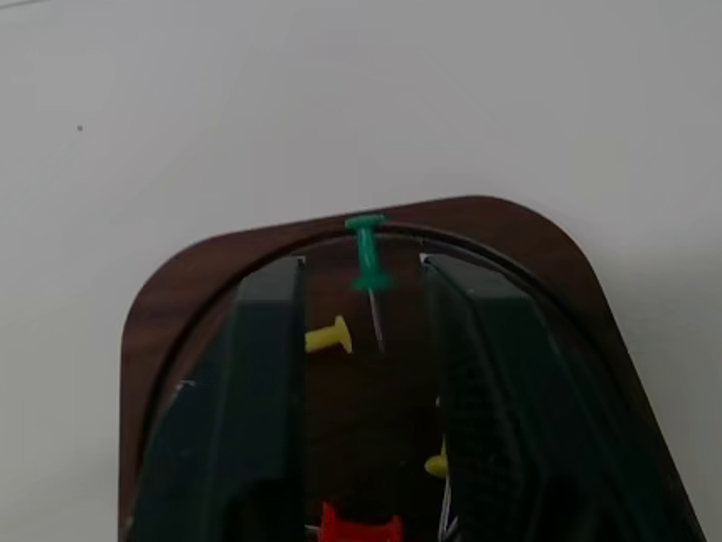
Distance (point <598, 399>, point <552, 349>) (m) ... 0.006
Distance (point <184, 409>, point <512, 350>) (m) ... 0.034
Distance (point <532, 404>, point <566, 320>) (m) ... 0.086
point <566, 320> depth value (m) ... 0.147
